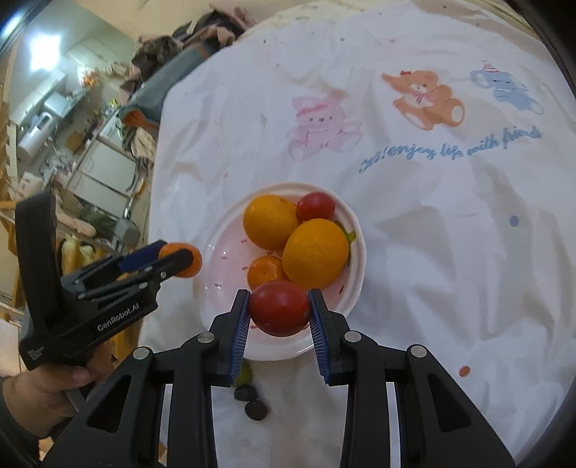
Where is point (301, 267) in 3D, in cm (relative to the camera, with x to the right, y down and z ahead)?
(1.8, 2.3, 18.1)

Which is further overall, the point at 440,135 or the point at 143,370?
the point at 440,135

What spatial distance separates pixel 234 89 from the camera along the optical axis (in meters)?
0.43

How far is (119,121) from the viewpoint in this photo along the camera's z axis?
1.89 metres

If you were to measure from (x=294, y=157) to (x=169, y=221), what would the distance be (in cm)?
23.3

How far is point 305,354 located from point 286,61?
1.750 feet

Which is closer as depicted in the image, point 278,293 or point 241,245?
point 278,293

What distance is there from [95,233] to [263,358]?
1.41m

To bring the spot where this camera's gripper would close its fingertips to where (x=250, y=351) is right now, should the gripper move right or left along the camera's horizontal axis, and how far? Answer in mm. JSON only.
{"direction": "left", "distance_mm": 28}

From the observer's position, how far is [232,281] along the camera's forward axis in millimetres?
261

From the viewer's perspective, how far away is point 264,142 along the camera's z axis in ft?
1.04

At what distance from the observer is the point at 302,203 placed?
0.21m

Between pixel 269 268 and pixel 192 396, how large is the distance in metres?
0.16

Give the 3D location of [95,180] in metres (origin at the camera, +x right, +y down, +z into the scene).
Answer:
(-1.970, -0.632, 1.712)

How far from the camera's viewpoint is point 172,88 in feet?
1.43

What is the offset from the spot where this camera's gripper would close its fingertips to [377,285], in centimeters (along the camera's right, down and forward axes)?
(8.3, 0.3, 4.5)

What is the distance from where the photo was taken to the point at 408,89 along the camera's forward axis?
0.22m

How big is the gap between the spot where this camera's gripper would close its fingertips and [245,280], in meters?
0.14

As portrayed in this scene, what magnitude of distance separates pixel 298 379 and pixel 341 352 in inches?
5.42

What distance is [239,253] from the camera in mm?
275

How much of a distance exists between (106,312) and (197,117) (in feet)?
1.49

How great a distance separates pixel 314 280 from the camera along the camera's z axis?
0.598ft

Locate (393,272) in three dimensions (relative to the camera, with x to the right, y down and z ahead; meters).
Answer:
(0.097, 0.028, 0.169)

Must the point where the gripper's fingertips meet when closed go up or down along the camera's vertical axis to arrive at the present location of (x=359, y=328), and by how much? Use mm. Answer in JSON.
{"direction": "down", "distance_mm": 40}

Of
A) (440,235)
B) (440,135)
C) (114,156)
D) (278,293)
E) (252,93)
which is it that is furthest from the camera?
(114,156)

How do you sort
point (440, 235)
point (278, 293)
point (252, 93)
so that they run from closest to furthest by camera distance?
point (278, 293) → point (440, 235) → point (252, 93)

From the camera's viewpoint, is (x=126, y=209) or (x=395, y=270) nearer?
(x=395, y=270)
